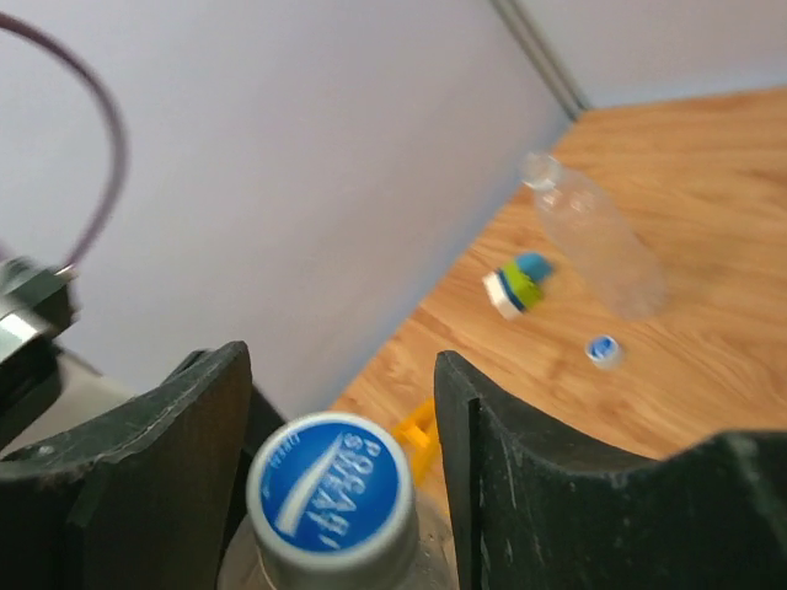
Input: Swiping the bottle @ (589, 232) toward the gripper: left or right, from the camera's view?
Output: Left.
Input: If each object's y is its pixel distance from the top edge of the image, which is farther from zero, the bottle @ (589, 232) or the white cap @ (603, 349)?
Output: The white cap.
